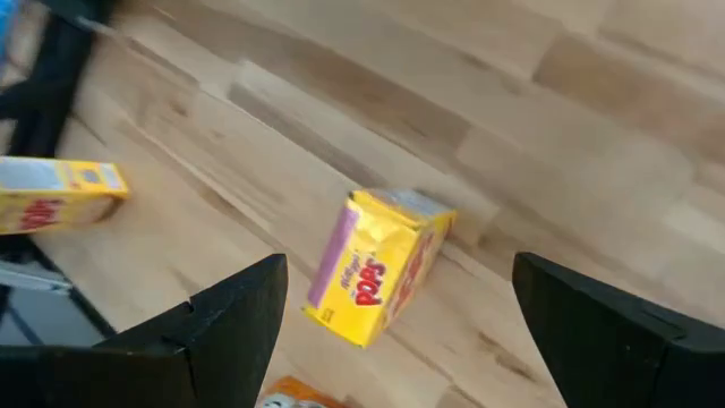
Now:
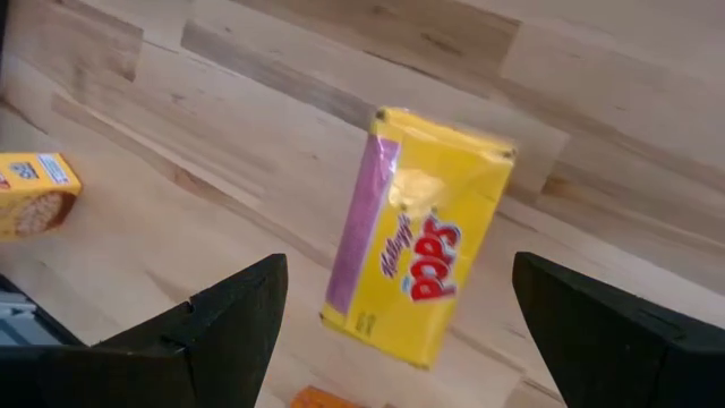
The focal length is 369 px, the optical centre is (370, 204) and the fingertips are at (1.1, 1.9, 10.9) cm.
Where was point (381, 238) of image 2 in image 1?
[342, 265]
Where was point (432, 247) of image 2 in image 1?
[369, 274]
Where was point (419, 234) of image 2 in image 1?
[363, 266]
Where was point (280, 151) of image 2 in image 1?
[288, 187]
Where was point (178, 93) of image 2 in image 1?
[218, 132]
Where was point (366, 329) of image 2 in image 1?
[328, 318]
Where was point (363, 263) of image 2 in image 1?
[330, 278]
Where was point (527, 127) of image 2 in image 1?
[471, 197]
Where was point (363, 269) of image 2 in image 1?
[330, 281]
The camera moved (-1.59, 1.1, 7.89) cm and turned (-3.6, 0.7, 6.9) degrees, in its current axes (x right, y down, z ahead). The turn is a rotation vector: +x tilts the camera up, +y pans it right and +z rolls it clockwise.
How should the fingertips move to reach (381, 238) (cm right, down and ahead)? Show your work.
In image 1: (342, 265)
Lens distortion: small
Corrected for the turn = (342, 265) rotated by (3.6, -0.7, -6.9) degrees = (344, 245)
Shift in x = 344 - 381 = -37 px
Pixels from centre = 344 - 370 = -26 px
Depth = (focal length * move right - pixels from centre * move ahead) / shift = (369 * (-1.59) - (-26) * 7.89) / (-37) = (-586.71 - (-205.14)) / (-37) = -381.57 / (-37) = 10.3 cm
Right of the camera = (x - centre x) * depth / focal length = (381 - 370) * 10.3 / 369 = 0.3 cm
Down from the camera = (y - centre y) * depth / focal length = (238 - 204) * 10.3 / 369 = 0.9 cm
Offset = (right, down, depth) - fingertips = (0.3, 0.9, 10.3) - (1.1, 1.9, 10.9) = (-0.8, -1.0, -0.6) cm
Between the fingers? maybe
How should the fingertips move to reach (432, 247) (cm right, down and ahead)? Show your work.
In image 1: (369, 274)
Lens distortion: small
Corrected for the turn = (369, 274) rotated by (3.6, -0.7, -6.9) degrees = (371, 250)
Shift in x = 371 - 432 = -61 px
Pixels from centre = 371 - 370 = 1 px
Depth = (focal length * move right - pixels from centre * move ahead) / shift = (369 * (-1.59) - 1 * 7.89) / (-61) = (-586.71 - 7.89) / (-61) = -594.6 / (-61) = 9.7 cm
Right of the camera = (x - centre x) * depth / focal length = (432 - 370) * 9.7 / 369 = 1.6 cm
Down from the camera = (y - centre y) * depth / focal length = (247 - 204) * 9.7 / 369 = 1.1 cm
Offset = (right, down, depth) - fingertips = (1.6, 1.1, 9.7) - (1.1, 1.9, 10.9) = (0.5, -0.8, -1.2) cm
Between the fingers? maybe
